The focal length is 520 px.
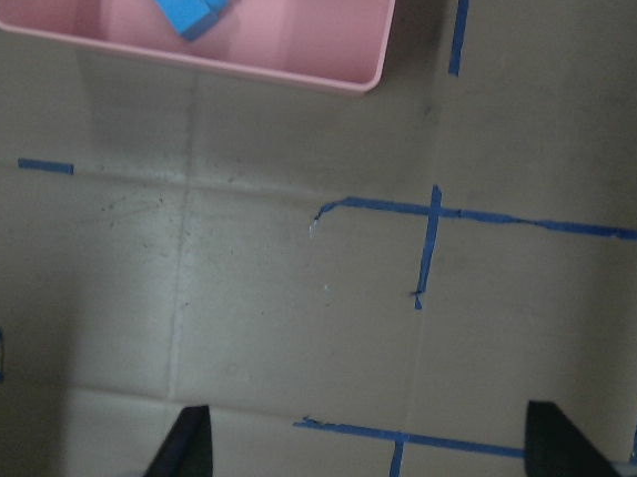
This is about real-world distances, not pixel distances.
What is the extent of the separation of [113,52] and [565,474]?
491mm

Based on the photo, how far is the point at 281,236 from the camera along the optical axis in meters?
0.525

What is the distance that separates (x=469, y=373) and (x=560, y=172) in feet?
0.719

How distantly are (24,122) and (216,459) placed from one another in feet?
1.336

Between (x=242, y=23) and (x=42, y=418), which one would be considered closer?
(x=242, y=23)

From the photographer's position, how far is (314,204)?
51.8 centimetres

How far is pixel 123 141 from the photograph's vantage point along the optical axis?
526mm

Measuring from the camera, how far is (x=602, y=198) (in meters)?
0.493

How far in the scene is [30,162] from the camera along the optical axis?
21.14 inches

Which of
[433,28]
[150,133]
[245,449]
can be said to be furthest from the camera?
[245,449]

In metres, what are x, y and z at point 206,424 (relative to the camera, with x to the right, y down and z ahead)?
(-0.031, 0.051, 0.143)

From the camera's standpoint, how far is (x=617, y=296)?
504 mm

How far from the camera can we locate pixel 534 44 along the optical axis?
1.576 ft

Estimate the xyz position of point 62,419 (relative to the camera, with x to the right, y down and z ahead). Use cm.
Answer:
(-27.9, 19.8, 57.1)

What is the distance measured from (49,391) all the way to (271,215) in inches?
12.30

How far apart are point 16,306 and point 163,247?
0.177 m

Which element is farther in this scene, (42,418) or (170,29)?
(42,418)

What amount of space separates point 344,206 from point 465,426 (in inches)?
10.20

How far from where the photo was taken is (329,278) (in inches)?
20.71

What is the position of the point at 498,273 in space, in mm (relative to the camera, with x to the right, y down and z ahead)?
(179, 35, 511)

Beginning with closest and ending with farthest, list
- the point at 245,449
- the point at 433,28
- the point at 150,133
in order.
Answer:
the point at 433,28
the point at 150,133
the point at 245,449

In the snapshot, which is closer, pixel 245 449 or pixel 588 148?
pixel 588 148

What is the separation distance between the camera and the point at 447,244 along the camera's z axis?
0.512 m
